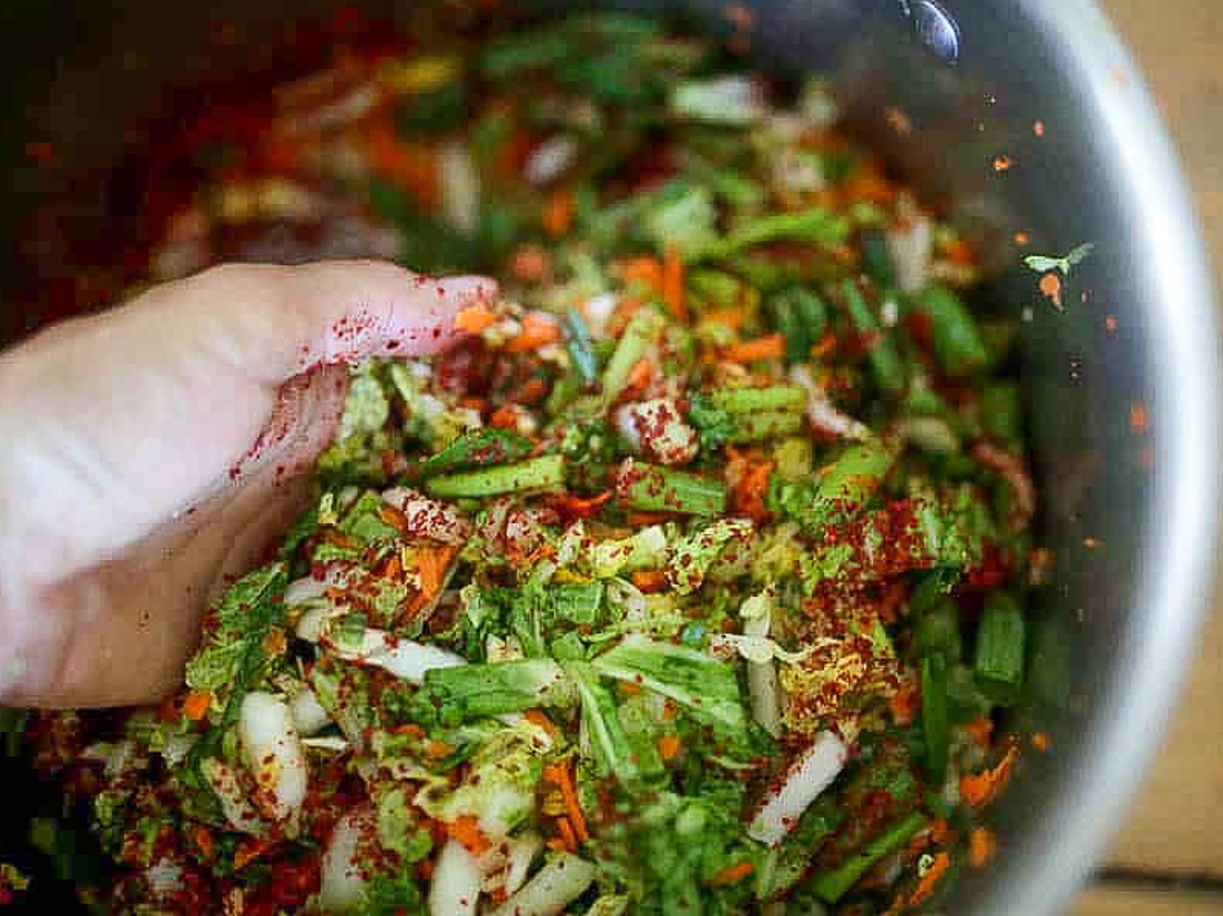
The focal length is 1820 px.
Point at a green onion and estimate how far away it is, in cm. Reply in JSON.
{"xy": [502, 479], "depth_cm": 35.8}
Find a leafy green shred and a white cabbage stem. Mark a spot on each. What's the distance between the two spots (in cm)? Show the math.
Leafy green shred: at (237, 631), depth ~ 35.3 cm
White cabbage stem: at (273, 754), depth ~ 34.5 cm
Gap across the image ~ 2.4 cm
Depth gap = 35.3 - 34.5 = 0.8 cm
Distance = sqrt(gap across the image**2 + depth gap**2) = sqrt(2.4**2 + 0.8**2) = 2.5 cm
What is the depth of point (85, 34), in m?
0.40
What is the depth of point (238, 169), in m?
0.45
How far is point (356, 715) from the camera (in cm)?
34.9
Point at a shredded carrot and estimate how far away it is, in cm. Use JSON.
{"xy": [568, 797], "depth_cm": 34.7}
